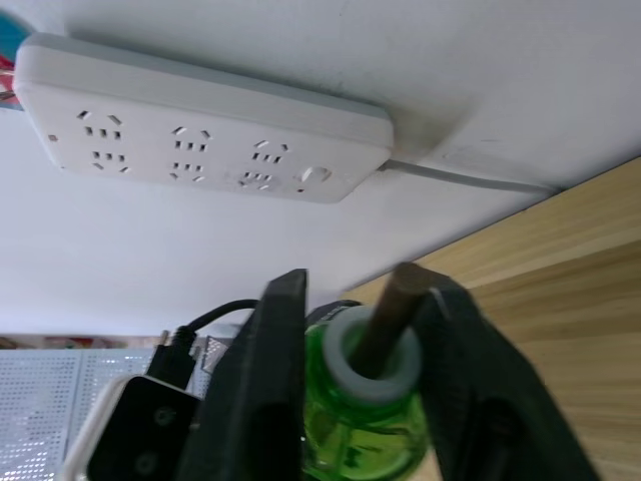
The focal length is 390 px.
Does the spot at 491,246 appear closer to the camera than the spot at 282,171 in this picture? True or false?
False

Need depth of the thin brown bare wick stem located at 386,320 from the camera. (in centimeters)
~7.4 centimetres

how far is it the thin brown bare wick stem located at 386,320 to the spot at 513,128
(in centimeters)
~21.0 centimetres

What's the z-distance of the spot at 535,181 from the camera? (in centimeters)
~30.3 centimetres

